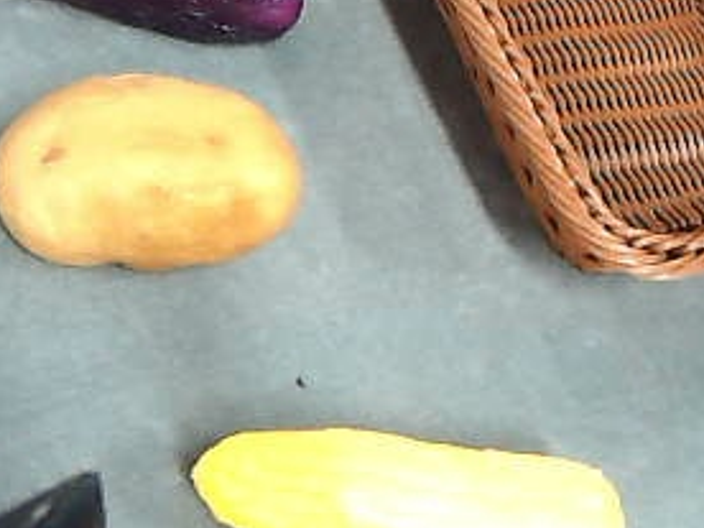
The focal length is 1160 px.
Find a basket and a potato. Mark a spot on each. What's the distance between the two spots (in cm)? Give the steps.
Basket: at (702, 108), depth ≈ 52.5 cm
Potato: at (141, 172), depth ≈ 35.0 cm
Gap across the image ≈ 20.5 cm
Depth gap = 52.5 - 35.0 = 17.5 cm
Total distance = √(gap across the image² + depth gap²) = √(20.5² + 17.5²) = 27.0 cm
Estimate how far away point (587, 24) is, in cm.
52.8
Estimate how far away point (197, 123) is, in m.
0.364
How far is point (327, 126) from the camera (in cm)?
45.3
